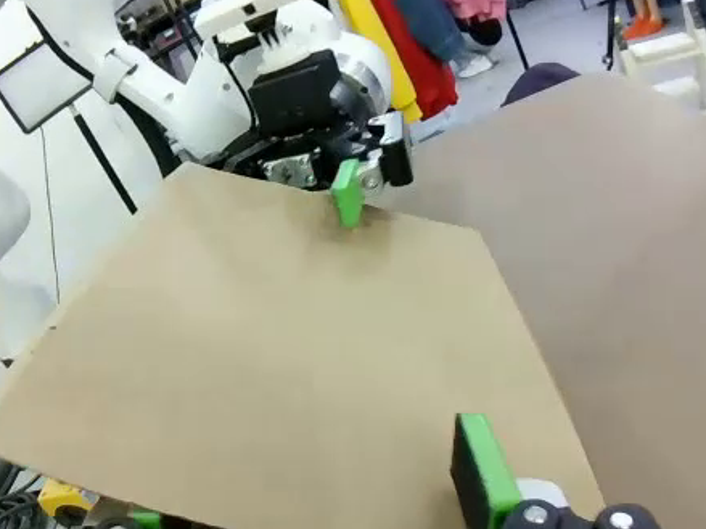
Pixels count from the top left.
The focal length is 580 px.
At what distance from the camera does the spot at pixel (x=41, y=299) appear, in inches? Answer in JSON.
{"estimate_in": 27.0}

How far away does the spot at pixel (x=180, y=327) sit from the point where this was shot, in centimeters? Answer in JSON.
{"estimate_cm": 18.8}

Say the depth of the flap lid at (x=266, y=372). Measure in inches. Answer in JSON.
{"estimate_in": 7.2}

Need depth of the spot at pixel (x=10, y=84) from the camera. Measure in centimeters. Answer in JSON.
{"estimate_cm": 80.5}

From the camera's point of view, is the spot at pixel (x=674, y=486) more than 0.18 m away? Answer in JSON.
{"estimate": true}

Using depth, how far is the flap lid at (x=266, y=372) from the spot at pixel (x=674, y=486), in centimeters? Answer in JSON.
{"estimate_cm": 20.3}

